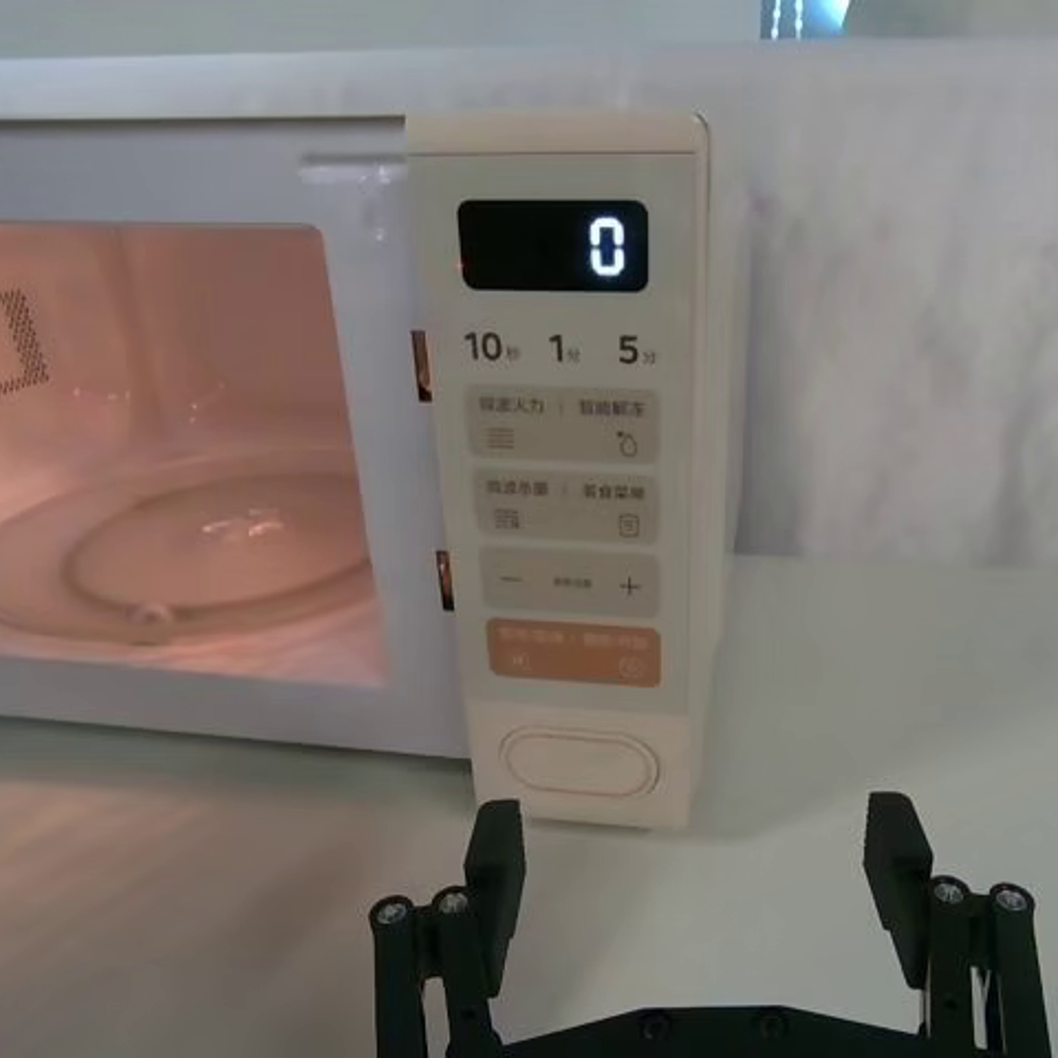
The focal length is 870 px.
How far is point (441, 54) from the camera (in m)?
0.55
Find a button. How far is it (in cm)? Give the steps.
Pixel: (583, 765)
Edges: (501, 757), (657, 770)
Apparent span = sqrt((657 - 501)**2 + (770 - 757)**2) = 157 px
Real span ~ 5.6 cm
Depth = focal length * real span / apparent span = 870 * 5.6 / 157 = 31.0 cm
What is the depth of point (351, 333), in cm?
25.6
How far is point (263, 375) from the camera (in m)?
0.58
